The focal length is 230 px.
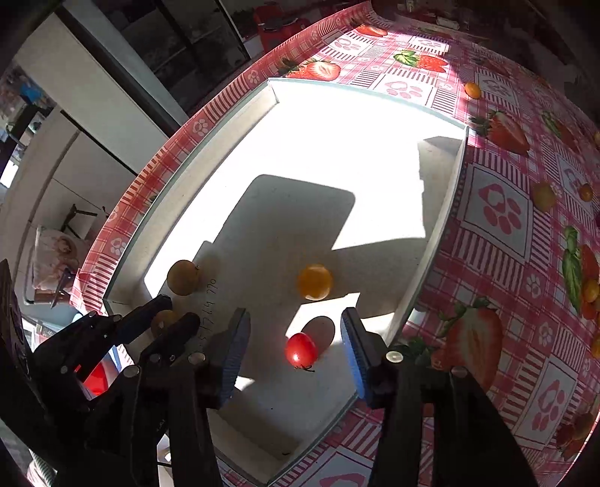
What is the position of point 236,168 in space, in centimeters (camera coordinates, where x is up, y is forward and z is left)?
(8.3, 20.3, 5.4)

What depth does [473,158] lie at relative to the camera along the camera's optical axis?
0.144 m

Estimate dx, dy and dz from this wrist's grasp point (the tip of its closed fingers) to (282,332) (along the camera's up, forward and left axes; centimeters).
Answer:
(-1.3, 1.2, 0.9)

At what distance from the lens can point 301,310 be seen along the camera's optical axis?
14.3cm

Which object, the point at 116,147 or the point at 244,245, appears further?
the point at 116,147

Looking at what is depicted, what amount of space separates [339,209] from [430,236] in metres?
0.067

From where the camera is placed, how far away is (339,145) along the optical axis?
179 millimetres

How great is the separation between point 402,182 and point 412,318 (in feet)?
0.320

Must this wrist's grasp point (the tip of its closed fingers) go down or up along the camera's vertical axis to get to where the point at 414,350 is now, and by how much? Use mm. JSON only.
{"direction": "down", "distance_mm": 21}

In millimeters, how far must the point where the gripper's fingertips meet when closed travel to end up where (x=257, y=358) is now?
41

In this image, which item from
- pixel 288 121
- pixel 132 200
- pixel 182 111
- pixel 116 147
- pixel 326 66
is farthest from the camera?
pixel 182 111

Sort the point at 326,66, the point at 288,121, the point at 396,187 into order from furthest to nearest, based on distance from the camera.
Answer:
1. the point at 326,66
2. the point at 288,121
3. the point at 396,187

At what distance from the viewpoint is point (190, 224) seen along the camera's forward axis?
0.639 feet

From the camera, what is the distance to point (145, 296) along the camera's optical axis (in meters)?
0.185

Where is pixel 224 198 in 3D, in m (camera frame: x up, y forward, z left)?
(0.050, 0.193, 0.061)

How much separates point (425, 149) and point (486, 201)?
0.221 ft

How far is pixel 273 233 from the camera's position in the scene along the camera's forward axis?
0.548 feet

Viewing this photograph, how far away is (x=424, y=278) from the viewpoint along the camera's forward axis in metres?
0.102

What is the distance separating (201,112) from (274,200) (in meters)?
0.131

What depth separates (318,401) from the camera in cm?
12.1

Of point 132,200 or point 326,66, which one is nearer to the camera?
point 132,200

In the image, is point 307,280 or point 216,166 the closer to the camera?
point 307,280

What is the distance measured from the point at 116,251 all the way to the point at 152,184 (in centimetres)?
7.8

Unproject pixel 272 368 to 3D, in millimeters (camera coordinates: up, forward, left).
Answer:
(-72, 135, 14)

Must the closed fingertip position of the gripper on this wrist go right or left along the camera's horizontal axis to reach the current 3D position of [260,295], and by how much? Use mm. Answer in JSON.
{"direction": "left", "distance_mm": 24}

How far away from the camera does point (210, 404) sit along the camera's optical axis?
0.065m

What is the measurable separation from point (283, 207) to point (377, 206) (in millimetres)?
70
